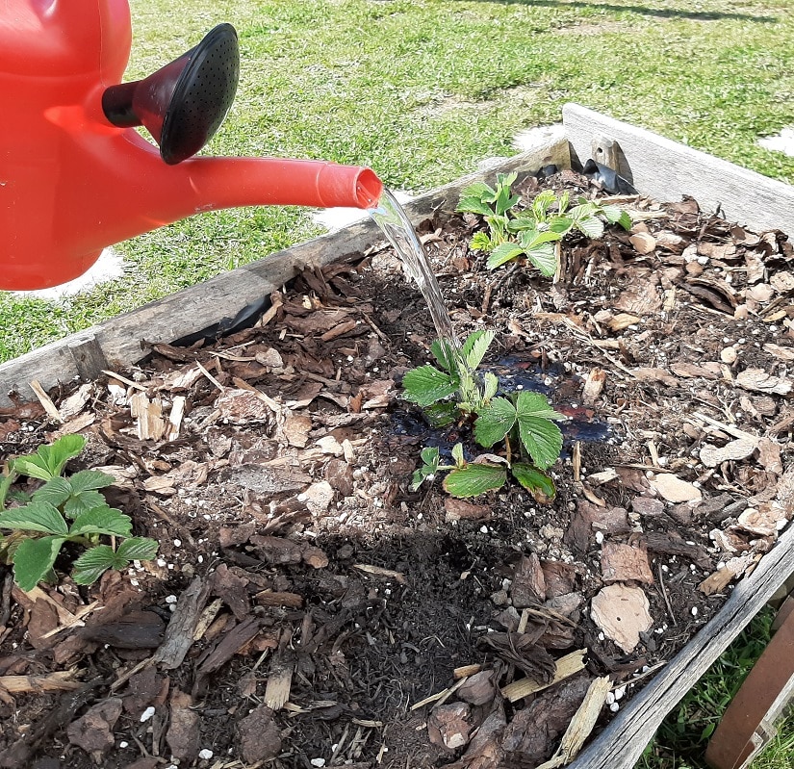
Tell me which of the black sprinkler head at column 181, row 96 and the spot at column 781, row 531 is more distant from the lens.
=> The spot at column 781, row 531.
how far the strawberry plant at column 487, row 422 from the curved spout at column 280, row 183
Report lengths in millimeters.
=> 314 millimeters.
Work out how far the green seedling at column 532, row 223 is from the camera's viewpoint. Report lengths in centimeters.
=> 134.6 centimeters.
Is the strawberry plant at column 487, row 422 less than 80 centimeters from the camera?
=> No.
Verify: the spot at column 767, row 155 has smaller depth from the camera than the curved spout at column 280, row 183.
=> No.
